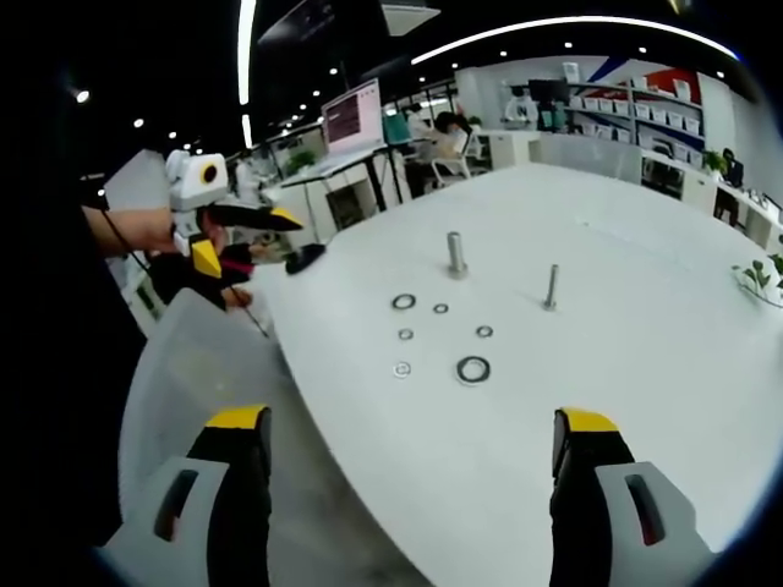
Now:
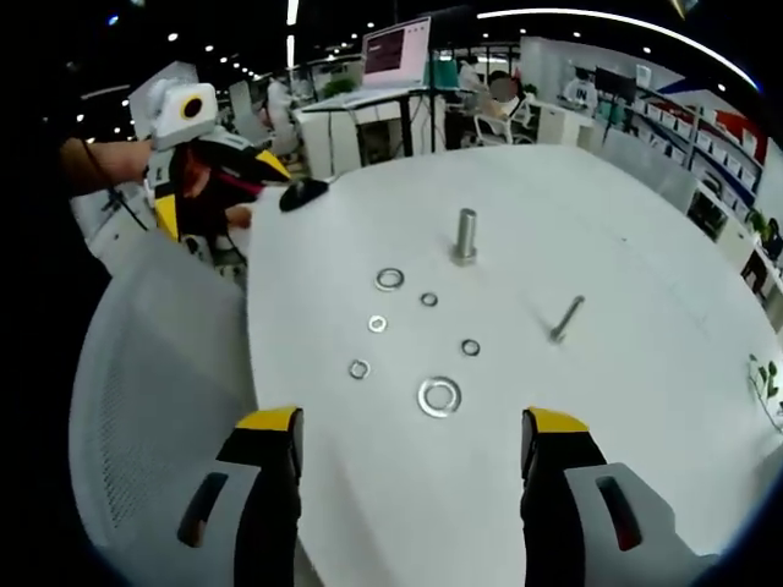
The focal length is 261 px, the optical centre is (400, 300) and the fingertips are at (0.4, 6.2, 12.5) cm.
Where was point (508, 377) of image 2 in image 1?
[520, 344]
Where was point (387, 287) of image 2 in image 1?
[403, 309]
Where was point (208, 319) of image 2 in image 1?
[252, 364]
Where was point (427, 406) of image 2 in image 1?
[464, 380]
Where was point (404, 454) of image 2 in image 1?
[457, 420]
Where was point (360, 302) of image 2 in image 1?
[385, 324]
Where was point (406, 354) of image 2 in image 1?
[435, 349]
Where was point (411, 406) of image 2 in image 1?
[451, 383]
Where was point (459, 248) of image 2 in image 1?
[453, 266]
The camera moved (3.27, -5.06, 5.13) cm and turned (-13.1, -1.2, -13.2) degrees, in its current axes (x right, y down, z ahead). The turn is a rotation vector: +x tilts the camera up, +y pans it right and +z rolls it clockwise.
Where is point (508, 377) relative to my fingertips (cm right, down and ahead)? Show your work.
Same point in image 1: (520, 344)
Lens distortion: small
Corrected for the turn = (520, 344) rotated by (13.1, 1.2, 13.2) degrees = (517, 311)
Shift in y = 311 - 377 = -66 px
Pixels from centre = 311 - 300 = 11 px
Depth = (focal length * move down - pixels from centre * move ahead) / shift = (261 * (-5.06) - 11 * 5.13) / (-66) = (-1320.66 - 56.43) / (-66) = -1377.09 / (-66) = 20.9 cm
Right of the camera: about 9.5 cm
Down from the camera: about 6.8 cm
Offset = (right, down, depth) - fingertips = (9.5, 6.8, 20.9) - (0.4, 6.2, 12.5) = (9.1, 0.6, 8.4) cm
Would the fingertips close on that exact spot? no
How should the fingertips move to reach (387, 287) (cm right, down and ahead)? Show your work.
Same point in image 1: (403, 309)
Lens distortion: small
Corrected for the turn = (403, 309) rotated by (13.1, 1.2, 13.2) degrees = (413, 250)
Shift in y = 250 - 287 = -37 px
Pixels from centre = 250 - 300 = -50 px
Depth = (focal length * move down - pixels from centre * move ahead) / shift = (261 * (-5.06) - (-50) * 5.13) / (-37) = (-1320.66 - (-256.5)) / (-37) = -1064.16 / (-37) = 28.8 cm
Right of the camera = (x - centre x) * depth / focal length = (387 - 400) * 28.8 / 261 = -1.4 cm
Down from the camera = (y - centre y) * depth / focal length = (287 - 300) * 28.8 / 261 = -1.4 cm
Offset = (right, down, depth) - fingertips = (-1.4, -1.4, 28.8) - (0.4, 6.2, 12.5) = (-1.8, -7.6, 16.3) cm
Would the fingertips close on that exact spot? no
